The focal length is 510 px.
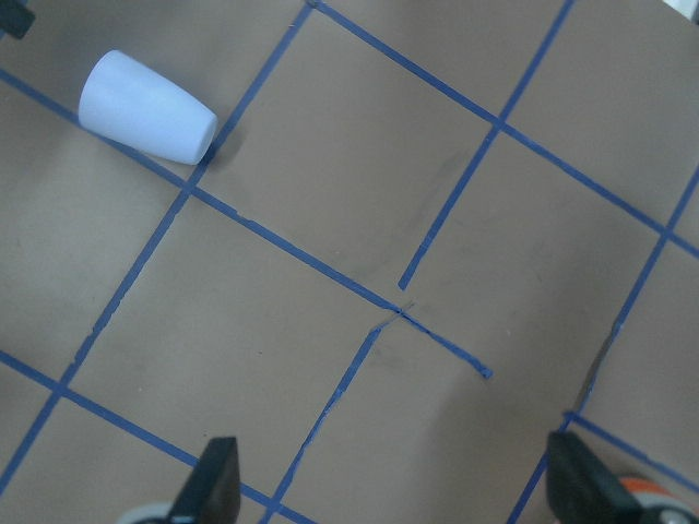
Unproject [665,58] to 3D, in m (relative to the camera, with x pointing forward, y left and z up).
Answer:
(0.583, -0.364, 0.237)

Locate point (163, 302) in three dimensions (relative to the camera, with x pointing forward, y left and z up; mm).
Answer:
(520, 192, -40)

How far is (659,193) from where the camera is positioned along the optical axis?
581 mm

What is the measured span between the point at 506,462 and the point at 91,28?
25.00 inches

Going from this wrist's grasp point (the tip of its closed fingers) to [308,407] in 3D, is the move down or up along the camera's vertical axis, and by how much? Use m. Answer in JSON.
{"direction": "down", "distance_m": 0.094}

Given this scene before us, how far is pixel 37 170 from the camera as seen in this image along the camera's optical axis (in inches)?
20.04

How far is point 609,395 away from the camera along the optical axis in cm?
57.2

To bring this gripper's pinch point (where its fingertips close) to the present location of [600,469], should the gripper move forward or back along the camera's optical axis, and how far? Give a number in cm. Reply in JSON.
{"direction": "back", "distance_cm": 3.9}

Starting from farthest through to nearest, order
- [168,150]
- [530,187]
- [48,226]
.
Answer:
[530,187]
[48,226]
[168,150]

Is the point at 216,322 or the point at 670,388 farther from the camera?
the point at 670,388

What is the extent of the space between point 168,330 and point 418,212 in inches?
11.42

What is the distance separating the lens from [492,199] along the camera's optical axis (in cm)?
55.9

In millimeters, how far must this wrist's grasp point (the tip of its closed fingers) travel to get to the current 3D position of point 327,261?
385

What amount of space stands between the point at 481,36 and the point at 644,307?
357 mm

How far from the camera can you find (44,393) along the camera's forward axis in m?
0.507

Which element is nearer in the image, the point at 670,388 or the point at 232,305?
the point at 232,305

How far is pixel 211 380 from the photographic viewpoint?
20.66 inches

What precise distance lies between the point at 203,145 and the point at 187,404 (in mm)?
262

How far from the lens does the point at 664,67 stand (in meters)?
0.583

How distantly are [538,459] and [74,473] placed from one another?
19.30 inches

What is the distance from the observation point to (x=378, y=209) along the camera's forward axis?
546 millimetres

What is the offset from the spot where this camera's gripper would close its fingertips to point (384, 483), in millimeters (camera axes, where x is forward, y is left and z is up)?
(383, -25, -178)

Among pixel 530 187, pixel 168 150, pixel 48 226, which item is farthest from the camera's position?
pixel 530 187

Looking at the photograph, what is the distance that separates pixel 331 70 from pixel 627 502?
509 mm

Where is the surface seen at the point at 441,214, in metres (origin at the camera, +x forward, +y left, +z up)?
(0.553, -0.099, 0.054)

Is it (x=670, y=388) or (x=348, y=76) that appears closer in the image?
(x=348, y=76)

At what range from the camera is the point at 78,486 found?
510 mm
